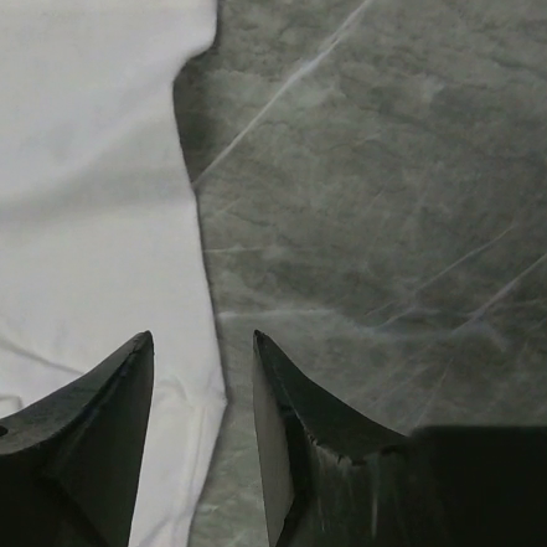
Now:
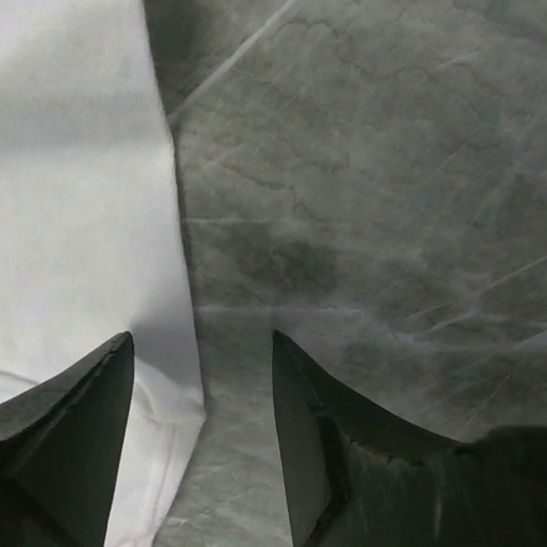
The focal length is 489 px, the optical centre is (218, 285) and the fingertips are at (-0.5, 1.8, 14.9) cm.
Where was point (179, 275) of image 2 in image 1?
[202, 290]
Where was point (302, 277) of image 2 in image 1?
[288, 287]
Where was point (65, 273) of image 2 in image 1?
[124, 293]
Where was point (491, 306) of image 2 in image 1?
[426, 302]
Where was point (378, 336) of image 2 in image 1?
[349, 330]
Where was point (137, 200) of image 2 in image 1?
[173, 238]
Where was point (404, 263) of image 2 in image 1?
[358, 273]
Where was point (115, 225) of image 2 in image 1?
[159, 257]
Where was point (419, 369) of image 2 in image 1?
[384, 355]
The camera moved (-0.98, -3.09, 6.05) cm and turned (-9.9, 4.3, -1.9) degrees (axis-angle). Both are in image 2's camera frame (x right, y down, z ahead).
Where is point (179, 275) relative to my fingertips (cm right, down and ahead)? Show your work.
Match in image 1: (202, 290)
Lens distortion: small
Corrected for the turn = (202, 290) rotated by (9.9, -4.3, 1.9) degrees = (166, 203)
Shift in y = 203 - 275 = -72 px
Pixels from centre = 203 - 285 = -82 px
Depth = (focal length · move down - pixels from centre · move ahead) / shift = (489 · (-3.09) - (-82) · 6.05) / (-72) = (-1511.01 - (-496.1)) / (-72) = -1014.91 / (-72) = 14.1 cm
Right of the camera = (x - centre x) · depth / focal length = (179 - 218) · 14.1 / 489 = -1.1 cm
Down from the camera = (y - centre y) · depth / focal length = (275 - 285) · 14.1 / 489 = -0.3 cm
From the fingertips = (right, down, depth) - fingertips = (-1.1, -0.3, 14.1) - (-0.5, 1.8, 14.9) = (-0.6, -2.1, -0.8) cm
Would the fingertips close on that exact spot? no
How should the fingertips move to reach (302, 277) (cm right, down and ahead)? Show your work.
Match in image 1: (288, 287)
Lens distortion: small
Corrected for the turn = (288, 287) rotated by (9.9, -4.3, 1.9) degrees = (253, 204)
Shift in y = 204 - 277 = -73 px
Pixels from centre = 204 - 285 = -81 px
Depth = (focal length · move down - pixels from centre · move ahead) / shift = (489 · (-3.09) - (-81) · 6.05) / (-73) = (-1511.01 - (-490.05)) / (-73) = -1020.96 / (-73) = 14.0 cm
Right of the camera = (x - centre x) · depth / focal length = (302 - 218) · 14.0 / 489 = 2.4 cm
Down from the camera = (y - centre y) · depth / focal length = (277 - 285) · 14.0 / 489 = -0.2 cm
From the fingertips = (right, down, depth) - fingertips = (2.4, -0.2, 14.0) - (-0.5, 1.8, 14.9) = (2.9, -2.0, -0.9) cm
Would the fingertips close on that exact spot? no
